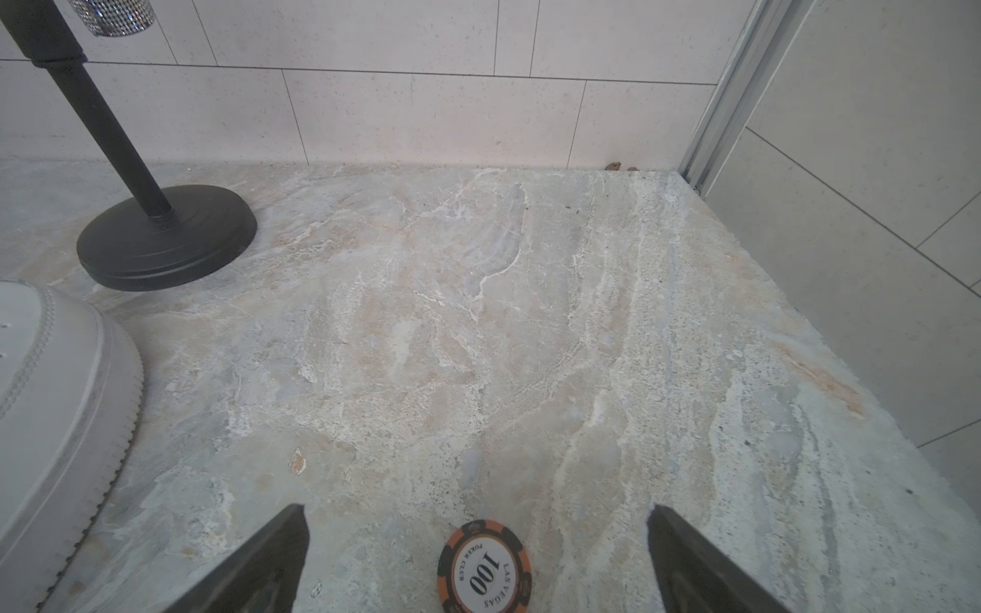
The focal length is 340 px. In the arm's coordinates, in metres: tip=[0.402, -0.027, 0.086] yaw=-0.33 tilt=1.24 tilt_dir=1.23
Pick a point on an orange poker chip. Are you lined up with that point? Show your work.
Orange poker chip: at (483, 568)
Spot straight below the gripper: (470, 580)
Gap right in the image ≈ 0.005 m
Gap up in the image ≈ 0.005 m
Image right, in the arm's axes = (cos(yaw), sin(yaw)) = (cos(-0.33), sin(-0.33)) = (0.946, -0.324)
Image up, in the arm's axes = (-sin(yaw), cos(yaw)) = (0.324, 0.946)
Move = gap right · image right + gap up · image up = 0.005 · (0.946, -0.324) + 0.005 · (0.324, 0.946) = (0.006, 0.003) m
Goal = tip + move = (0.402, -0.027) + (0.006, 0.003) = (0.408, -0.024) m
Distance to move = √(0.006² + 0.003²) = 0.007 m
Lined up (within 0.02 m)? 0.007 < 0.02, so yes
